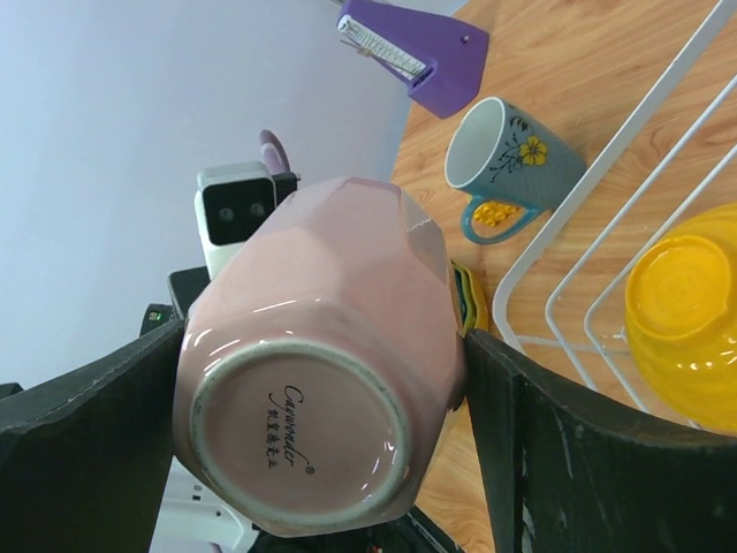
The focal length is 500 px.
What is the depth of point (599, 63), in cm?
46.1
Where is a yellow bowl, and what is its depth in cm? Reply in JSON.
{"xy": [734, 294], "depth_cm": 22.2}
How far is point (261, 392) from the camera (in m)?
0.11
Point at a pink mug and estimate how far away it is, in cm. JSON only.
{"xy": [320, 377], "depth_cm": 10.5}
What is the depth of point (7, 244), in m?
0.70
